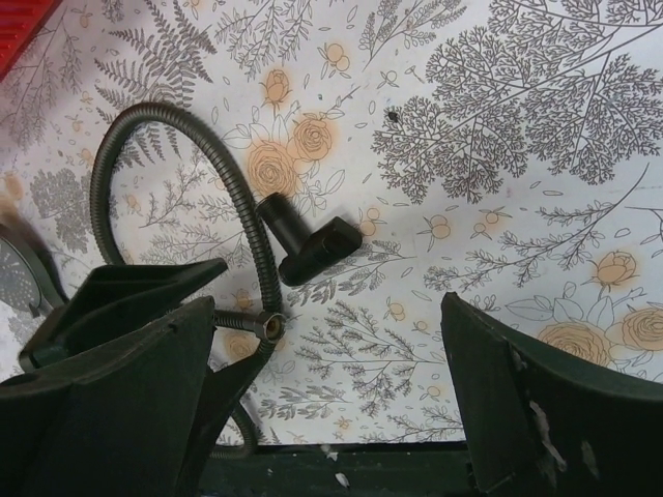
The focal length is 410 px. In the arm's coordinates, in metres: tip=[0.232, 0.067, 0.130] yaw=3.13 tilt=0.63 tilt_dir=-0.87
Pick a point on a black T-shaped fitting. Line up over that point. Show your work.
Black T-shaped fitting: at (314, 253)
Going straight down, the gripper lands at: (417, 213)
Offset right in the picture ≈ -0.059 m
Offset up in the picture ≈ -0.028 m
Picture right, in the arm's axes = (cos(yaw), sin(yaw)) = (cos(3.13), sin(3.13)) = (-1.000, 0.012)
Picture up, in the arm's axes = (-sin(yaw), cos(yaw)) = (-0.012, -1.000)
Move = offset right * picture right + offset up * picture up = -0.059 * (-1.000, 0.012) + (-0.028) * (-0.012, -1.000) = (0.059, 0.027) m
Goal = tip + move = (0.232, 0.067) + (0.059, 0.027) = (0.291, 0.094) m
Length of the move = sqrt(0.059^2 + 0.027^2) = 0.065 m
Lined up before moving (within 0.02 m)? 0.065 >= 0.02, so no
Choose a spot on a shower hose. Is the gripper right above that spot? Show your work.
Shower hose: at (162, 113)
Going straight down, the gripper lands at: (417, 213)
Offset right in the picture ≈ -0.185 m
Offset up in the picture ≈ 0.054 m
Picture right, in the arm's axes = (cos(yaw), sin(yaw)) = (cos(3.13), sin(3.13)) = (-1.000, 0.012)
Picture up, in the arm's axes = (-sin(yaw), cos(yaw)) = (-0.012, -1.000)
Move = offset right * picture right + offset up * picture up = -0.185 * (-1.000, 0.012) + 0.054 * (-0.012, -1.000) = (0.184, -0.056) m
Goal = tip + move = (0.232, 0.067) + (0.184, -0.056) = (0.416, 0.011) m
Length of the move = sqrt(0.184^2 + (-0.056)^2) = 0.192 m
Lined up (within 0.02 m)? 0.192 >= 0.02, so no
